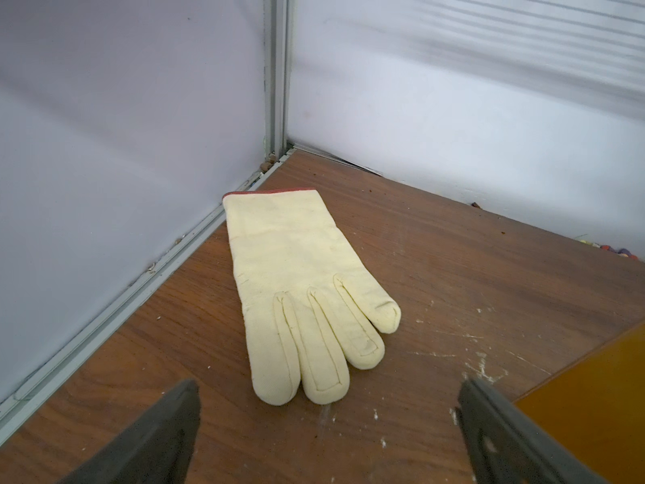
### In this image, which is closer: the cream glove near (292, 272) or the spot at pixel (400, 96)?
The cream glove near (292, 272)

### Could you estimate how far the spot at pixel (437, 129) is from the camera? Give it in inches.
16.5 inches

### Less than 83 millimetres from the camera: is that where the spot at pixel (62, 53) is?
Nope

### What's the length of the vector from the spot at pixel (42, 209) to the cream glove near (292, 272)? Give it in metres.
0.207 metres

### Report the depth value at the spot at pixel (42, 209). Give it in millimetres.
219 millimetres

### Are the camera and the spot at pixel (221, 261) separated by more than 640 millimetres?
Nope

